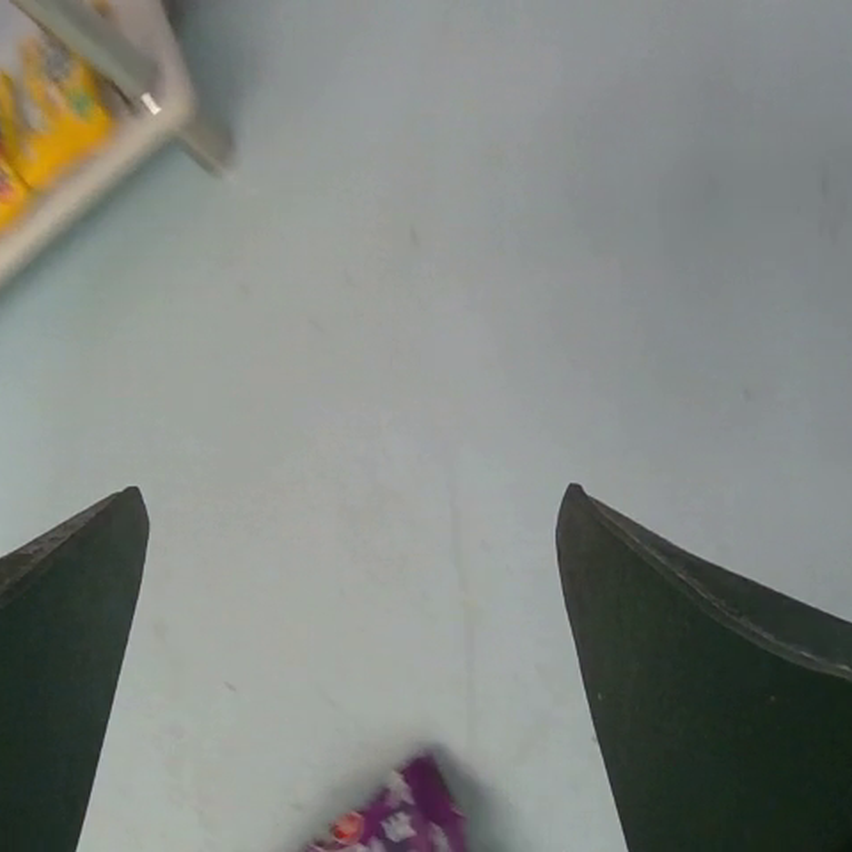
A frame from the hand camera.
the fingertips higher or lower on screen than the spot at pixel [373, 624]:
higher
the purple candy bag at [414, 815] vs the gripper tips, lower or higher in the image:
lower
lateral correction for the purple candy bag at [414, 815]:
right
